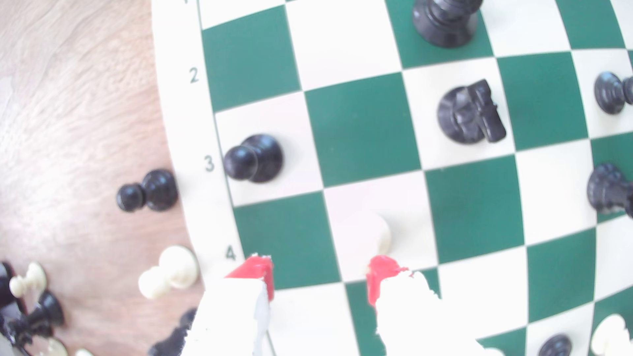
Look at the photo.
Which object has the greater depth, the spot at pixel 429,155 or the spot at pixel 117,311? The spot at pixel 117,311
Which object has the greater depth, the spot at pixel 69,250 or the spot at pixel 289,54? The spot at pixel 69,250
Depth of the spot at pixel 368,95 from the viewer? A rough figure will do. Say it as you would aloud. Fourteen centimetres
